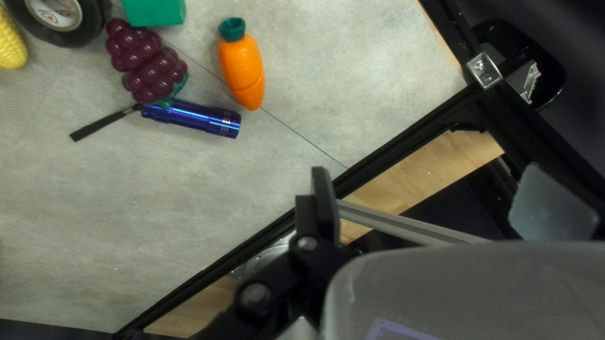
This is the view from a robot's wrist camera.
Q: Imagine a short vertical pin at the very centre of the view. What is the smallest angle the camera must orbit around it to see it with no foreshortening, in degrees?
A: 43°
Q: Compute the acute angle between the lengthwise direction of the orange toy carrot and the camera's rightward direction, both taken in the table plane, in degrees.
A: 84°
